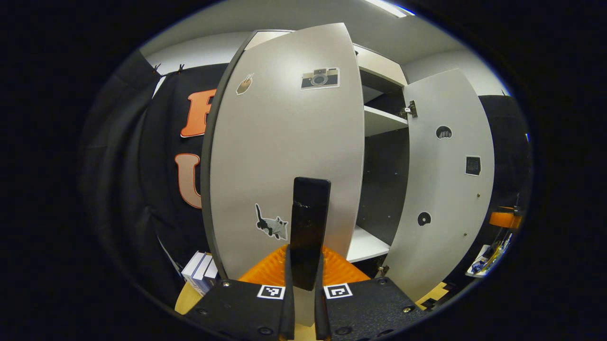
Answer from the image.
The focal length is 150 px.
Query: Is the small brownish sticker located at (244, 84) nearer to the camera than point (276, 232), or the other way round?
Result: Point (276, 232)
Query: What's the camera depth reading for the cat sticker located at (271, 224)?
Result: About 186 mm
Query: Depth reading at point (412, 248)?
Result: About 288 mm
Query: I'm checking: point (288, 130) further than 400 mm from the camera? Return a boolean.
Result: False
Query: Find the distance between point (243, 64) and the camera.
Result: About 220 mm
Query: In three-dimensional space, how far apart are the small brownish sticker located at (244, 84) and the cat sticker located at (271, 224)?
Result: About 262 mm
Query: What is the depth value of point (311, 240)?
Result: About 124 mm
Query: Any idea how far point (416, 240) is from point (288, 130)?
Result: About 435 mm
